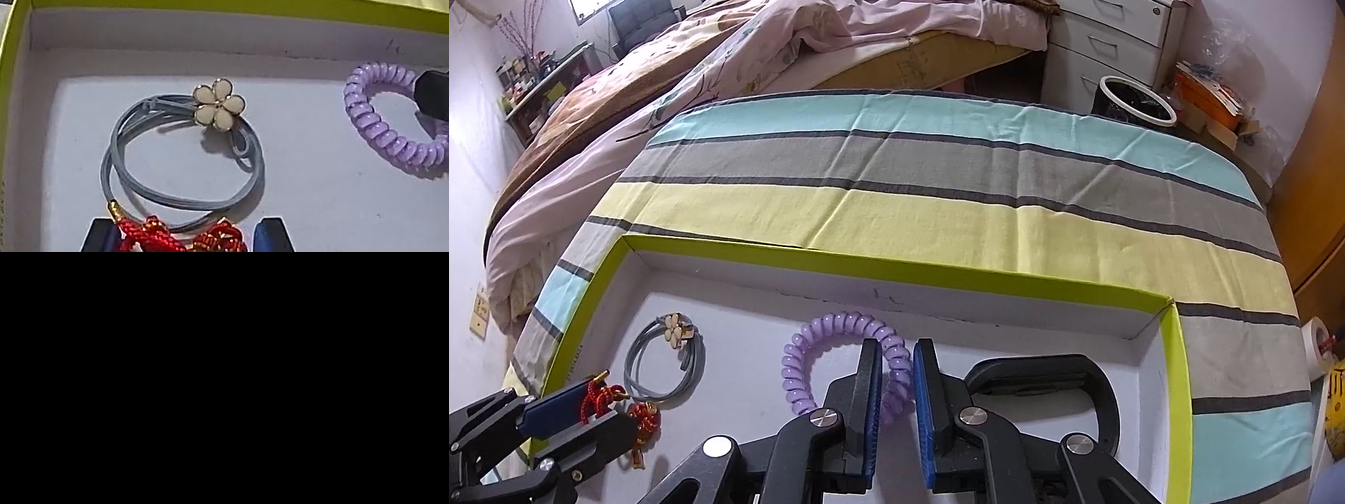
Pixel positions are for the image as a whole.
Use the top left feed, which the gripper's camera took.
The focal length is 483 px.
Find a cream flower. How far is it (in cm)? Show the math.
Position in the image: (219, 104)
Edge pixels: (201, 86), (232, 127)
Size in pixels = √((232 - 201)² + (127 - 86)²) = 51 px
True size ≈ 1.7 cm
Depth = focal length × true size / size in pixels = 483 × 1.7 / 51 = 16.1 cm
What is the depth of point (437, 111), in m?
0.18
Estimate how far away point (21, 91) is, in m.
0.15
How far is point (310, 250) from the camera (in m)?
0.15
